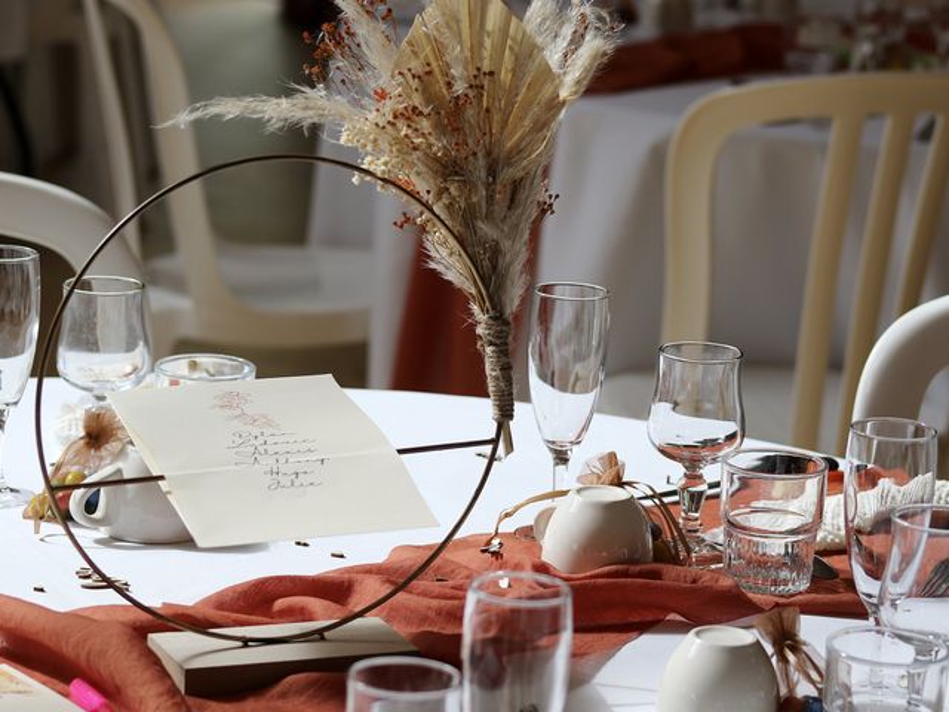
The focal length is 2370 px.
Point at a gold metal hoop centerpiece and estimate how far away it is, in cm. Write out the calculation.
Pixel: (154, 478)
Edges: (199, 171), (292, 638)
Size in pixels = sqrt((292 - 199)^2 + (638 - 171)^2) = 476 px
Actual size ≈ 30.2 cm
Distance from the camera = focal length * actual size / size in pixels = 2370 * 30.2 / 476 = 150.4 cm
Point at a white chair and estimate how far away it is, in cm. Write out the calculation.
Pixel: (825, 230)
Edges: (751, 429), (863, 76)
Size in pixels = sqrt((863 - 751)^2 + (429 - 76)^2) = 370 px
Actual size ≈ 40.0 cm
Distance from the camera = focal length * actual size / size in pixels = 2370 * 40.0 / 370 = 256.2 cm
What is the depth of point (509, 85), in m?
1.506
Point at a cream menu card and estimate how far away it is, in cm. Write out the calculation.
Pixel: (272, 462)
Edges: (120, 417), (420, 494)
Size in pixels = sqrt((420 - 120)^2 + (494 - 417)^2) = 310 px
Actual size ≈ 19.4 cm
Distance from the camera = focal length * actual size / size in pixels = 2370 * 19.4 / 310 = 148.3 cm
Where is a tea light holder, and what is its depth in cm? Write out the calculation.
Pixel: (202, 370)
Edges: (154, 371), (255, 367)
Size in pixels = sqrt((255 - 154)^2 + (371 - 367)^2) = 101 px
Actual size ≈ 7.5 cm
Distance from the camera = focal length * actual size / size in pixels = 2370 * 7.5 / 101 = 176.0 cm
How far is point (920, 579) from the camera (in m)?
1.464
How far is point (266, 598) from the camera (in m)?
1.559
